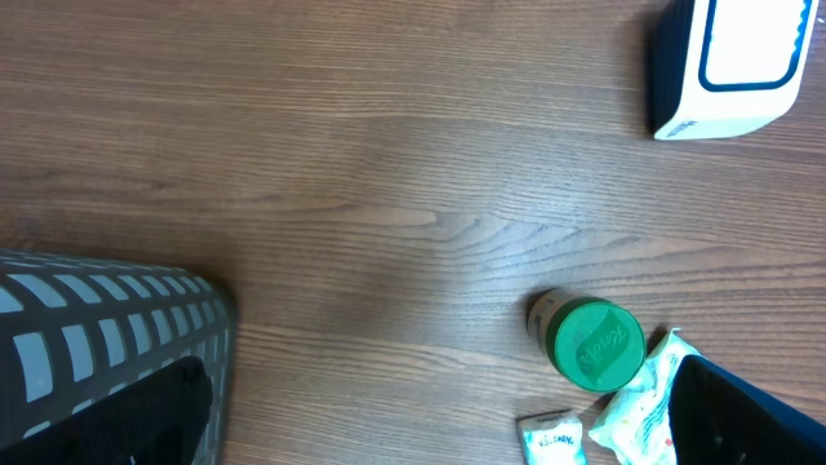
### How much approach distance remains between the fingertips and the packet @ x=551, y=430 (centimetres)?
Roughly 17.3 cm

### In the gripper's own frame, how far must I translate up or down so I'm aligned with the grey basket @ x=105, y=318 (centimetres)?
5.3 cm down

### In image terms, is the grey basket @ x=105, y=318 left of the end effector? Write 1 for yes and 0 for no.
1

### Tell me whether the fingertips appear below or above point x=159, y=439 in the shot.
Above

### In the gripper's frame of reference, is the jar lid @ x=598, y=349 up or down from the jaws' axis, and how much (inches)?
5.2 in down

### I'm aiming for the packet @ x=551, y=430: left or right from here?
Right

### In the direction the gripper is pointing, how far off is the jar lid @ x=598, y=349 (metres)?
Roughly 0.160 m

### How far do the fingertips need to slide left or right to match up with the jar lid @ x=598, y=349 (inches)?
5.2 in to the right

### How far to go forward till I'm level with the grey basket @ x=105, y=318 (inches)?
Roughly 3.6 in

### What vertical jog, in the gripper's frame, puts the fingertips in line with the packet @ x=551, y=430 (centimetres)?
23.3 cm down

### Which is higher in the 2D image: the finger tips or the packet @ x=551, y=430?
The finger tips

